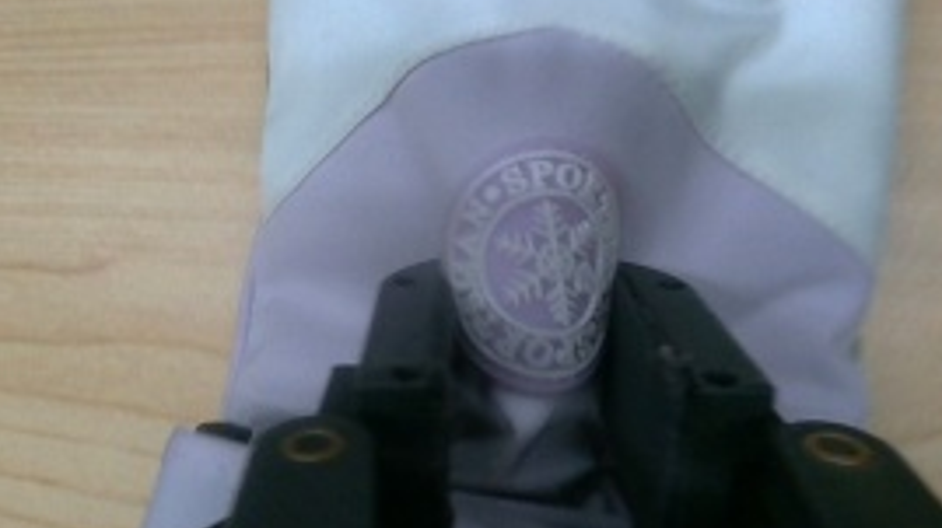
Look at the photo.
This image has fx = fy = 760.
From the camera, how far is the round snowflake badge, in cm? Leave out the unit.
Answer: 9.3
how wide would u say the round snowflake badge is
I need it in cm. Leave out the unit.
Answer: 2.1
